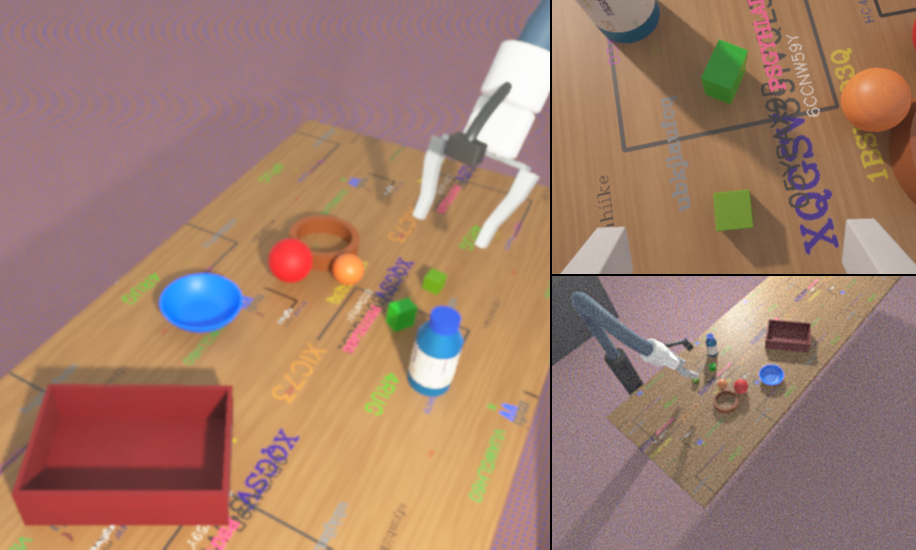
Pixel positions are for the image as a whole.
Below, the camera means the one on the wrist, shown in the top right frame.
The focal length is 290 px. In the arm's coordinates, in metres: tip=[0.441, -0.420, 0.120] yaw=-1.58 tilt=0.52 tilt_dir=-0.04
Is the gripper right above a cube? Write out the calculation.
Cube: pixel (733, 210)
Where the gripper would land: (734, 224)
Offset right in the image: about -0.001 m
Offset up in the image: about 0.008 m
Image right, in the arm's axes = (cos(yaw), sin(yaw)) = (cos(-1.58), sin(-1.58)) = (-0.009, -1.000)
Image up, in the arm's axes = (-sin(yaw), cos(yaw)) = (1.000, -0.009)
Move = offset right * image right + offset up * image up = -0.001 * (-0.009, -1.000) + 0.008 * (1.000, -0.009) = (0.008, 0.001) m
Goal = tip + move = (0.441, -0.420) + (0.008, 0.001) = (0.449, -0.419) m
Distance to move = sqrt(0.008^2 + 0.001^2) = 0.008 m
Lined up (within 0.02 m)? 0.008 < 0.02, so yes
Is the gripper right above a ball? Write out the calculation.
Ball: pixel (875, 99)
Where the gripper would land: (734, 224)
Offset right in the image: about 0.081 m
Offset up in the image: about 0.067 m
Image right, in the arm's axes = (cos(yaw), sin(yaw)) = (cos(-1.58), sin(-1.58)) = (-0.009, -1.000)
Image up, in the arm's axes = (-sin(yaw), cos(yaw)) = (1.000, -0.009)
Move = offset right * image right + offset up * image up = 0.081 * (-0.009, -1.000) + 0.067 * (1.000, -0.009) = (0.066, -0.082) m
Goal = tip + move = (0.441, -0.420) + (0.066, -0.082) = (0.507, -0.502) m
Distance to move = sqrt(0.066^2 + (-0.082)^2) = 0.105 m
Lined up (within 0.02 m)? 0.105 >= 0.02, so no
